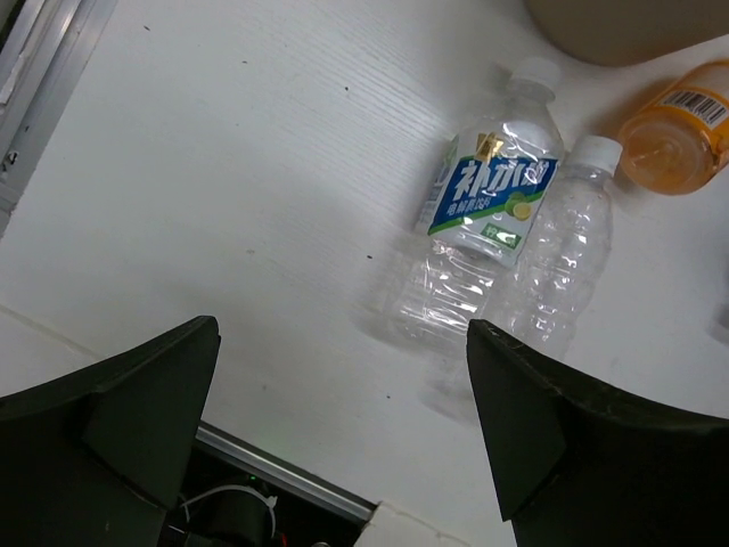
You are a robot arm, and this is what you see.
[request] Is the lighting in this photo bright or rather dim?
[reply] The lighting is rather dim, with a dull greyish look.
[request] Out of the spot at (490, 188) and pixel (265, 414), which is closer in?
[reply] the spot at (490, 188)
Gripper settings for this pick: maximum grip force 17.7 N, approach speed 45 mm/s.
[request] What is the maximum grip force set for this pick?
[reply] 17.7 N
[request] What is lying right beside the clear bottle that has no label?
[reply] A clear bottle with a blue, white and green label
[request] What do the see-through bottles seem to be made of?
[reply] They seem to be made of clear plastic.
